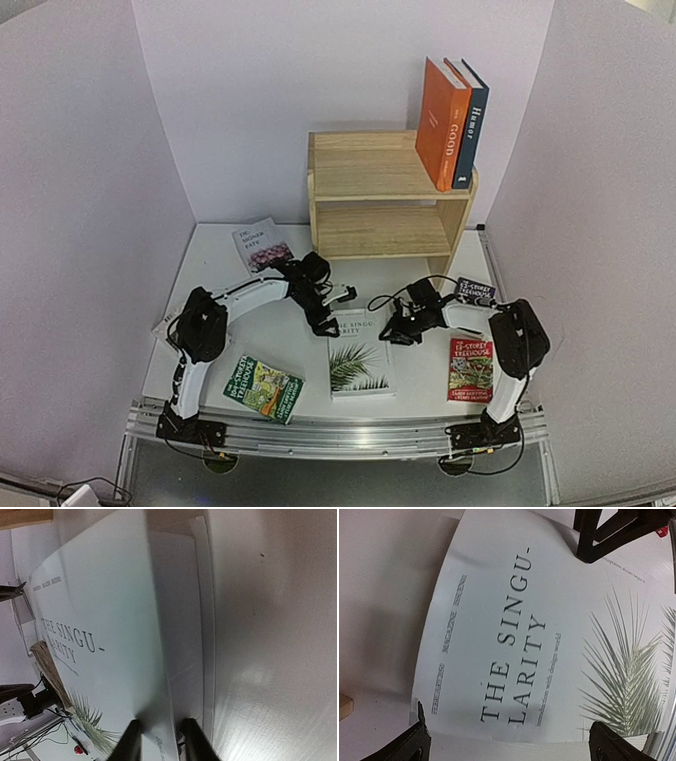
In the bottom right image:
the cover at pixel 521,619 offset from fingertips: Right 7 mm, up 46 mm, forward 56 mm
